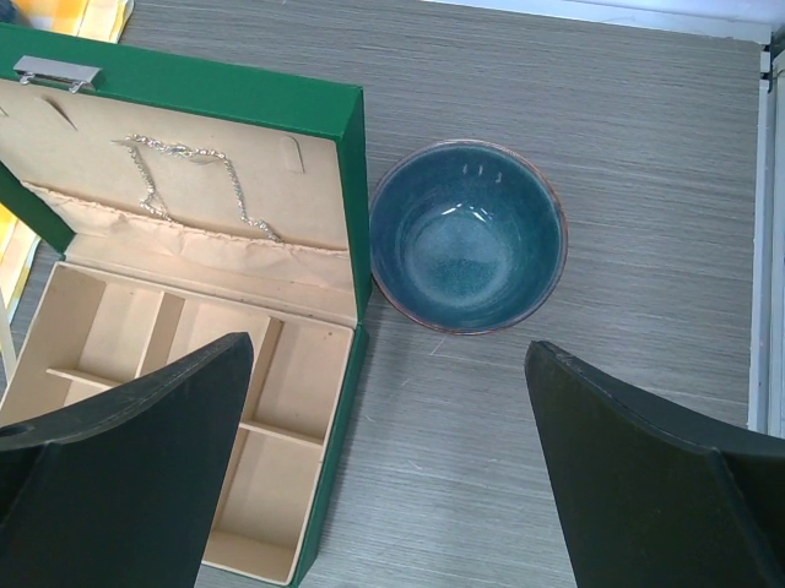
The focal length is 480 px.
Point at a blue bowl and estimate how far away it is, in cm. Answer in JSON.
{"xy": [470, 226], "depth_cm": 38.4}
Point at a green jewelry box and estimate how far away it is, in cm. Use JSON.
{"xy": [162, 168], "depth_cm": 25.2}
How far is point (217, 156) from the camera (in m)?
0.230
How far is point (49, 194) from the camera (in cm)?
30.0
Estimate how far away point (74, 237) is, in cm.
34.8
